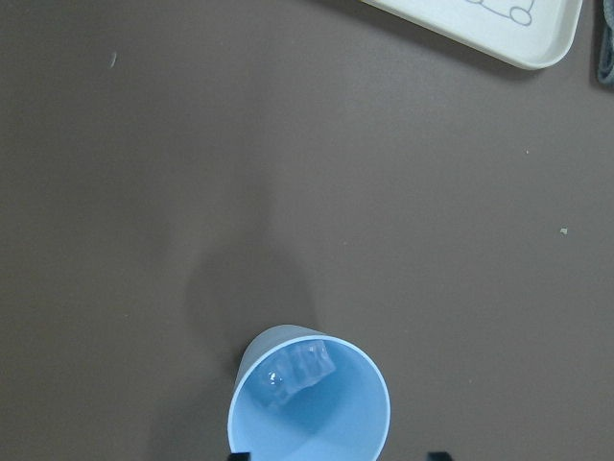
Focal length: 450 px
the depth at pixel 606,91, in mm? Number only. 339
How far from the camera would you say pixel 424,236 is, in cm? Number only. 30.7
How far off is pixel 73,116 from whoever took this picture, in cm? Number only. 26.4
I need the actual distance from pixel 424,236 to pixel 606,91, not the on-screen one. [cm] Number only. 18.7
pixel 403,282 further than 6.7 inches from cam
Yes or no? yes
